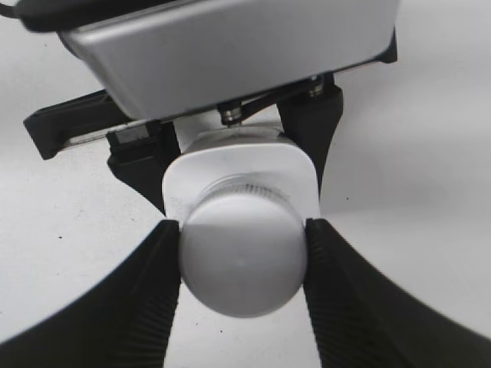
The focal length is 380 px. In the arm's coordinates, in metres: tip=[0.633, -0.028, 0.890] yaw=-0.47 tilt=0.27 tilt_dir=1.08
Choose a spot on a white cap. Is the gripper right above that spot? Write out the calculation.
White cap: at (242, 254)
Where the gripper would land: (243, 248)
Offset right in the image ≈ -0.001 m
Offset up in the image ≈ 0.002 m
Image right, in the arm's axes = (cos(yaw), sin(yaw)) = (cos(-0.47), sin(-0.47)) = (0.892, -0.453)
Image up, in the arm's axes = (-sin(yaw), cos(yaw)) = (0.453, 0.892)
Move = offset right · image right + offset up · image up = -0.001 · (0.892, -0.453) + 0.002 · (0.453, 0.892) = (0.000, 0.002) m
Target = tip + move = (0.633, -0.028) + (0.000, 0.002) = (0.633, -0.026) m
Length of the move = √(0.000² + 0.002²) = 0.002 m
Lined up (within 0.02 m)? 0.002 < 0.02, so yes
